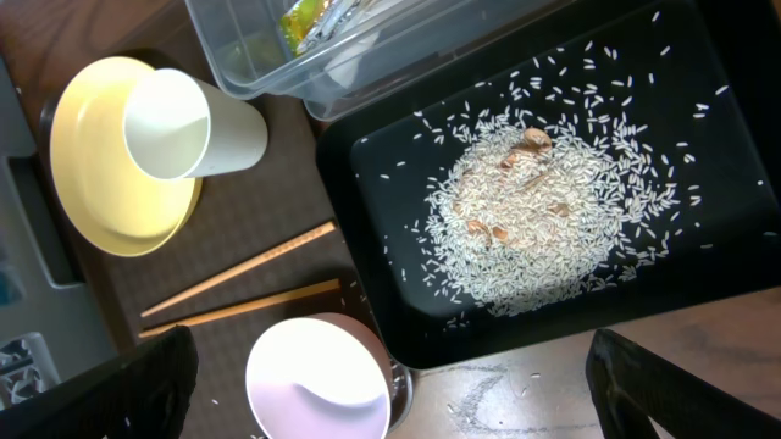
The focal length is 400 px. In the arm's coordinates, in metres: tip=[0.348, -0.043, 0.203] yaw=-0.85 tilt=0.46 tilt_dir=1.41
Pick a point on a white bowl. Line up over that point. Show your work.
White bowl: at (319, 365)
Spot straight below the gripper: (473, 243)
Offset right in the picture ≈ -0.128 m
Offset up in the picture ≈ -0.111 m
Picture right, in the arm's axes = (cos(yaw), sin(yaw)) = (cos(-0.85), sin(-0.85)) = (0.660, -0.751)
Picture up, in the arm's axes = (-sin(yaw), cos(yaw)) = (0.751, 0.660)
Move = offset right · picture right + offset up · picture up = -0.128 · (0.660, -0.751) + (-0.111) · (0.751, 0.660) = (-0.168, 0.023) m
Goal = tip + move = (0.348, -0.043) + (-0.168, 0.023) = (0.180, -0.020) m
Distance to move = √((-0.168)² + 0.023²) = 0.170 m
Already lined up (within 0.02 m)? 0.170 ≥ 0.02, so no
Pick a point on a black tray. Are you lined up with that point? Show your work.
Black tray: at (723, 38)
Spot straight below the gripper: (473, 243)
Offset right in the picture ≈ 0.144 m
Offset up in the picture ≈ 0.130 m
Picture right, in the arm's axes = (cos(yaw), sin(yaw)) = (cos(-0.85), sin(-0.85)) = (0.660, -0.751)
Picture up, in the arm's axes = (-sin(yaw), cos(yaw)) = (0.751, 0.660)
Move = offset right · picture right + offset up · picture up = 0.144 · (0.660, -0.751) + 0.130 · (0.751, 0.660) = (0.193, -0.022) m
Goal = tip + move = (0.348, -0.043) + (0.193, -0.022) = (0.541, -0.065) m
Distance to move = √(0.193² + (-0.022)²) = 0.194 m
Lined up (within 0.02 m)? 0.194 ≥ 0.02, so no
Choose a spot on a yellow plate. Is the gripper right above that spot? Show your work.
Yellow plate: at (128, 209)
Spot straight below the gripper: (473, 243)
Offset right in the picture ≈ -0.336 m
Offset up in the picture ≈ 0.019 m
Picture right, in the arm's axes = (cos(yaw), sin(yaw)) = (cos(-0.85), sin(-0.85)) = (0.660, -0.751)
Picture up, in the arm's axes = (-sin(yaw), cos(yaw)) = (0.751, 0.660)
Move = offset right · picture right + offset up · picture up = -0.336 · (0.660, -0.751) + 0.019 · (0.751, 0.660) = (-0.207, 0.265) m
Goal = tip + move = (0.348, -0.043) + (-0.207, 0.265) = (0.141, 0.222) m
Distance to move = √((-0.207)² + 0.265²) = 0.336 m
Lined up (within 0.02 m)? 0.336 ≥ 0.02, so no
